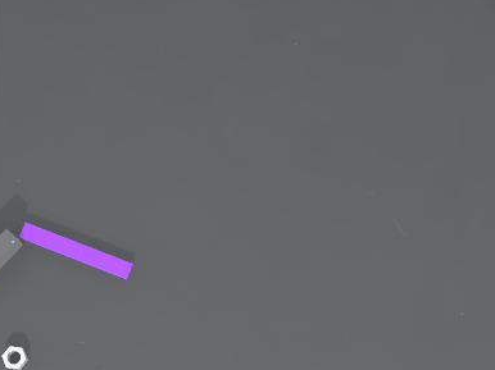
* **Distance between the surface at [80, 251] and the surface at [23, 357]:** 11.0 cm
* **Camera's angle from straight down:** 18°
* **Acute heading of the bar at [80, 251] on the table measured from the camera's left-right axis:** 20°
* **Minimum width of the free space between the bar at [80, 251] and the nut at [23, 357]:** 9.4 cm
